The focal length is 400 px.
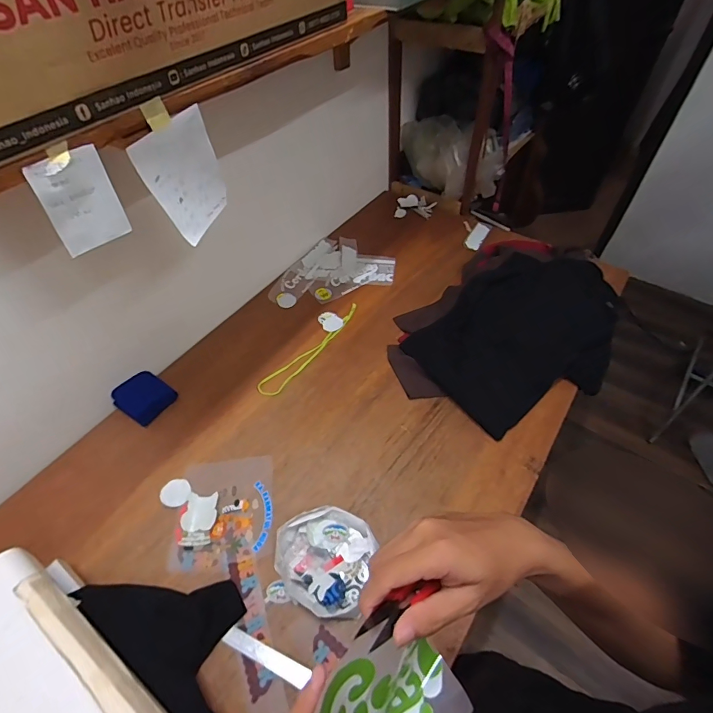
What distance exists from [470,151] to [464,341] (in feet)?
2.31

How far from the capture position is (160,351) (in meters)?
1.04

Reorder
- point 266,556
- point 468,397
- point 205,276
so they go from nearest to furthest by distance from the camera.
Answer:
point 266,556, point 468,397, point 205,276

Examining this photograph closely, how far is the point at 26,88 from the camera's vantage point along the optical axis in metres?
0.38

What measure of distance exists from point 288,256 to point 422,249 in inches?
16.98

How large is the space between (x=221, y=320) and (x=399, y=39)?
998 mm

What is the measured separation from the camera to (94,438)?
961 mm

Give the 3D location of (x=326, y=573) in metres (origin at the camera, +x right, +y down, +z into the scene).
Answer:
(-0.055, 0.397, 0.740)

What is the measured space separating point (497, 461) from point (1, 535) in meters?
1.04

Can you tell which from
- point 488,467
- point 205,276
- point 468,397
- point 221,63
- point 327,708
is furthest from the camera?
point 205,276

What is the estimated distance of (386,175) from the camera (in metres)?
1.54

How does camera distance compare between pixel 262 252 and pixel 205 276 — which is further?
pixel 262 252

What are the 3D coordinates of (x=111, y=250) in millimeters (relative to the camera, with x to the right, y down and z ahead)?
(-550, -237, 905)

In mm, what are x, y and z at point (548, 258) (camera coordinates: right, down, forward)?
(555, -283, 1167)

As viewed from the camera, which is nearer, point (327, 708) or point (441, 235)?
point (327, 708)

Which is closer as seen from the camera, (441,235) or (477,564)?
(477,564)

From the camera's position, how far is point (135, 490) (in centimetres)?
87.8

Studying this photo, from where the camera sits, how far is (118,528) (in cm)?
81.9

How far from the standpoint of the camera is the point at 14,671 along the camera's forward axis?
53.6 cm

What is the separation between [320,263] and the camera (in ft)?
4.29

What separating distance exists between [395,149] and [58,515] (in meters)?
1.50

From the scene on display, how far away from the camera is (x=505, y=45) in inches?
42.12

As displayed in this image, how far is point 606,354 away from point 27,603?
51.32 inches
